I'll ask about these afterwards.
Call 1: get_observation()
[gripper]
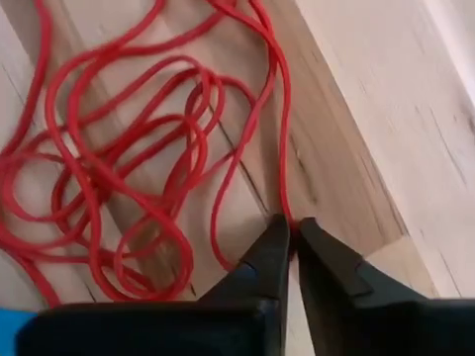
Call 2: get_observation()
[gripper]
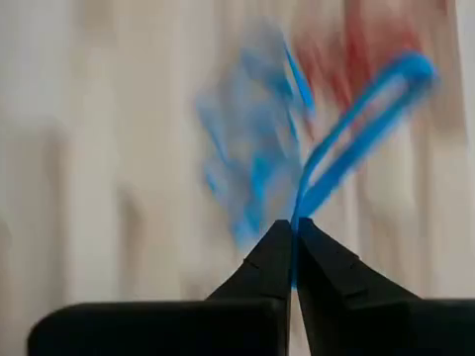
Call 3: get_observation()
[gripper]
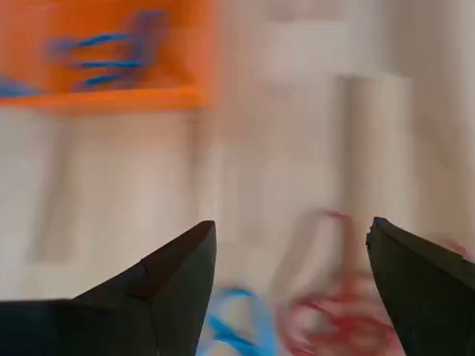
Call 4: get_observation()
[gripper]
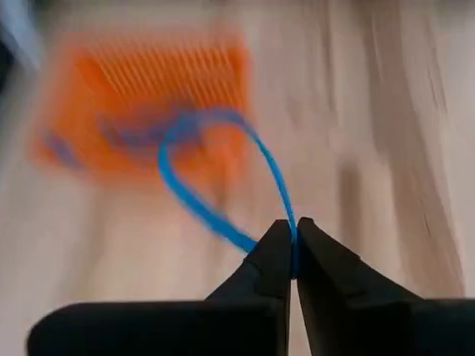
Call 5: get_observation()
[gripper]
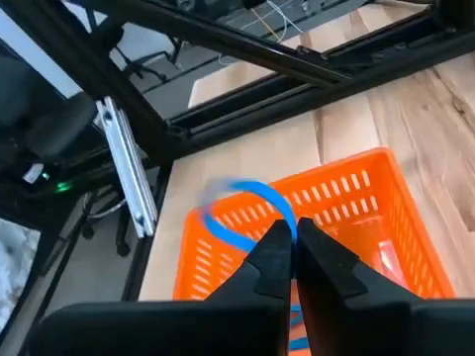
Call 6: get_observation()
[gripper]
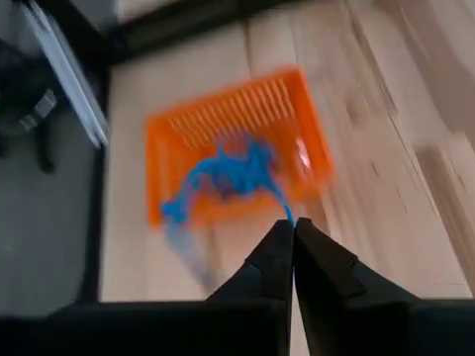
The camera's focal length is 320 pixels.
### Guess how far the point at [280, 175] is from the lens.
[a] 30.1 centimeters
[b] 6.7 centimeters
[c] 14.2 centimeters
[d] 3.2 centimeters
[a]

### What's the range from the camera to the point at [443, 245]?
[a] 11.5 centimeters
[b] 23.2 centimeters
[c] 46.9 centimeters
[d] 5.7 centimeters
[b]

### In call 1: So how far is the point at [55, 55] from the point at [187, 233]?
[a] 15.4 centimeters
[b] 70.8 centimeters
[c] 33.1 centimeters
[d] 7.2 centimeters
[d]

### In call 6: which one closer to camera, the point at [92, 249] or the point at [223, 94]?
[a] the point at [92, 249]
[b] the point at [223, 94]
[b]

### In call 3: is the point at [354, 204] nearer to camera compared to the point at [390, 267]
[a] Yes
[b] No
[b]

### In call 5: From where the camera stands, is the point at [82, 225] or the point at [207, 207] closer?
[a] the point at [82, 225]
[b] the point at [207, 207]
[b]

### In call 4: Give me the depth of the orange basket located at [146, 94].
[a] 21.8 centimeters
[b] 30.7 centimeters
[b]

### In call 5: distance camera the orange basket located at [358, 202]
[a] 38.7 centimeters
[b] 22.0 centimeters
[b]

